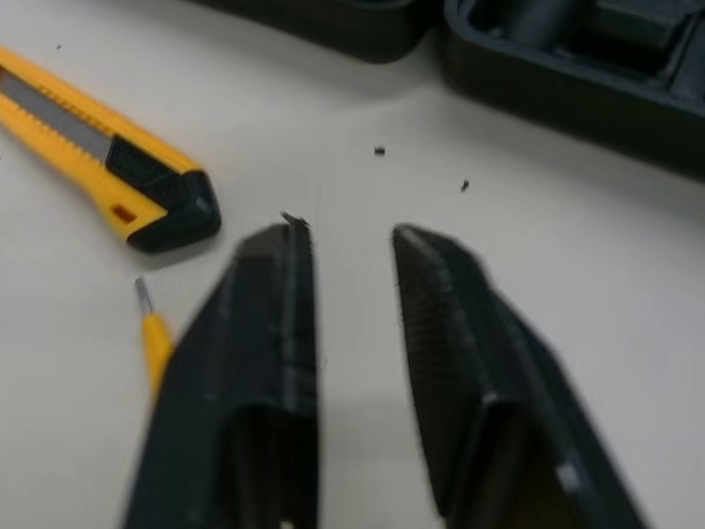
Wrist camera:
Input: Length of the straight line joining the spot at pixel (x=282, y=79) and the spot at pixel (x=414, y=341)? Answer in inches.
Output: 6.3
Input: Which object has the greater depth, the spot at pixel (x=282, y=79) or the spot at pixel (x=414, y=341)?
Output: spot at pixel (x=282, y=79)
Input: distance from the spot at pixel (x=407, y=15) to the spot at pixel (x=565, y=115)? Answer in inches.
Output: 2.7
